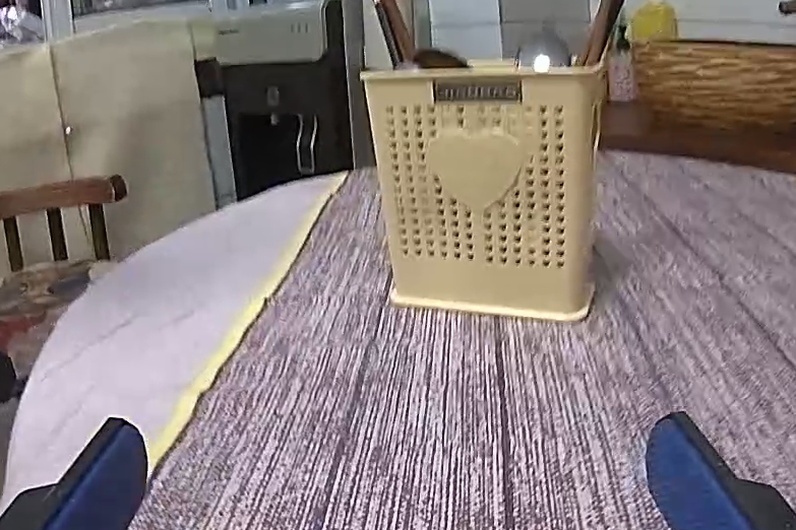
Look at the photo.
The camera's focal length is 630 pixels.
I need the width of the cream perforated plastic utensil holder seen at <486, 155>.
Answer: 13.2 centimeters
